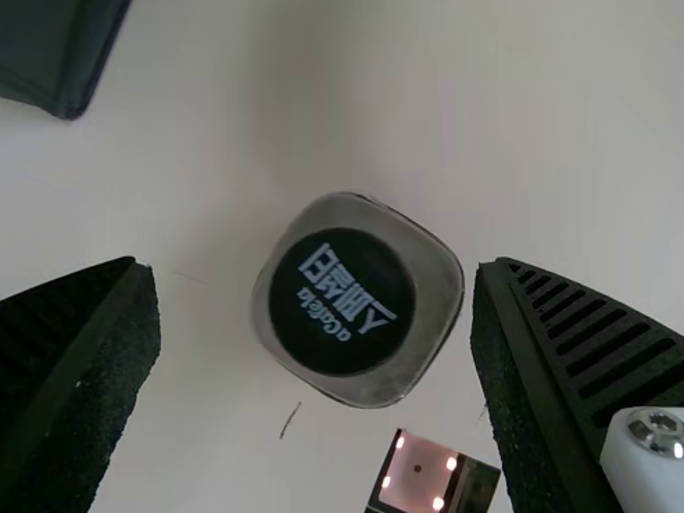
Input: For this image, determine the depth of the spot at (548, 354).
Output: About 3.5 inches.
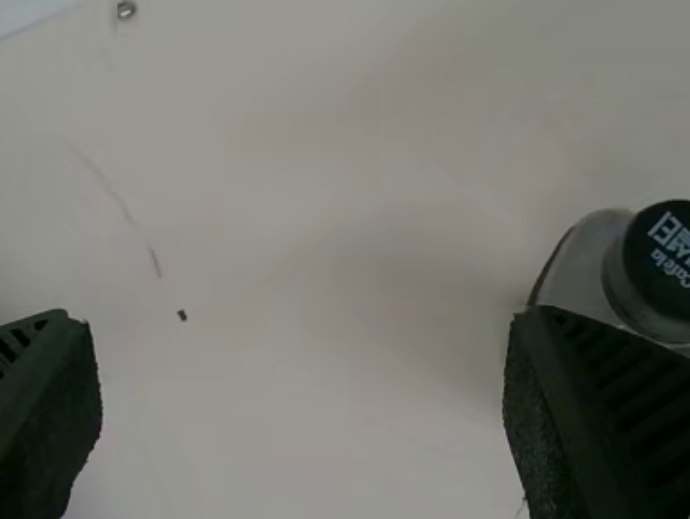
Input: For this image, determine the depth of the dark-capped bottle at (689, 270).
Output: About 7.7 inches.
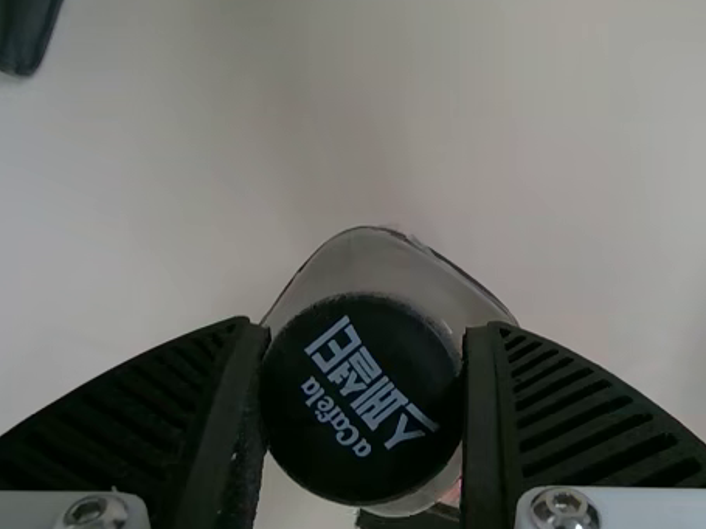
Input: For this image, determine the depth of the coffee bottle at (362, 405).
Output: About 4.5 inches.
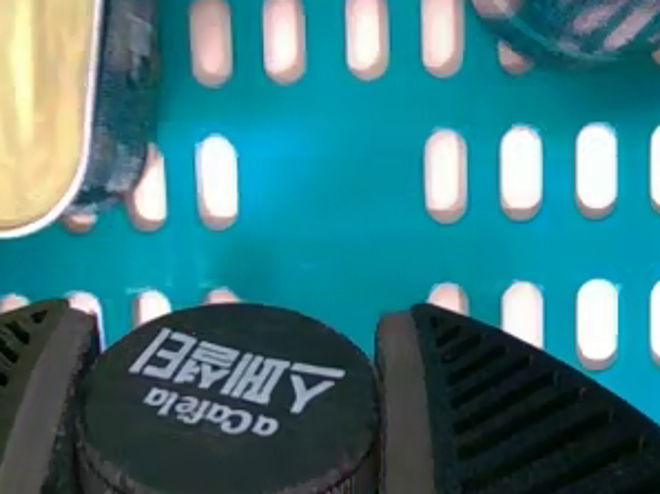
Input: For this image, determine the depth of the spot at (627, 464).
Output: About 3.5 inches.
